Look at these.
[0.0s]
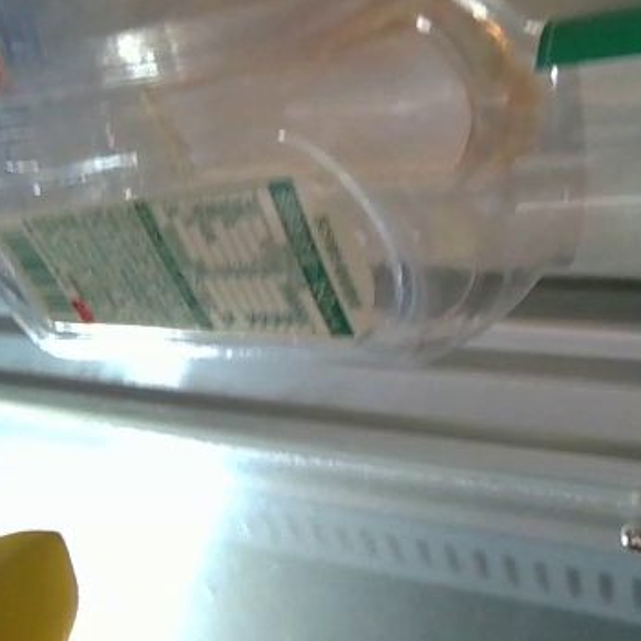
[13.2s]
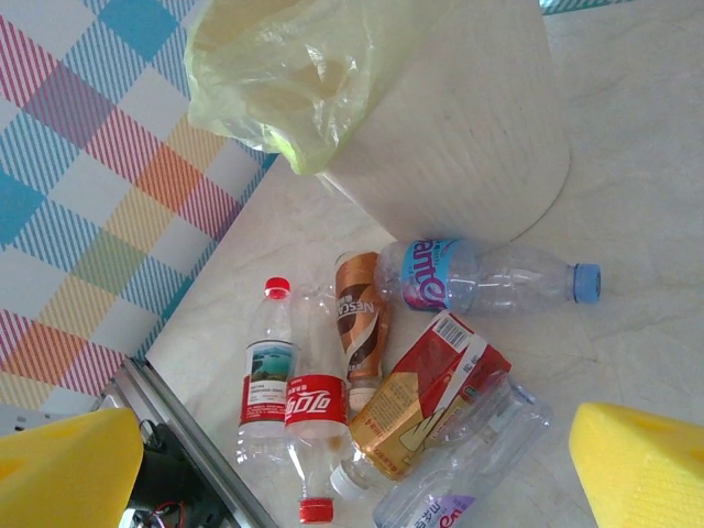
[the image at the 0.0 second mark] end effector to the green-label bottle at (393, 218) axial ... 2.8 cm
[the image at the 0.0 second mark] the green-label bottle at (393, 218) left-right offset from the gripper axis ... 0.5 cm left
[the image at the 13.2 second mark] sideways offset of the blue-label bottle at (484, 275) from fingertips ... 11.8 cm right
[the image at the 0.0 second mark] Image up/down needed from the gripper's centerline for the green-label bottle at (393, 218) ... up
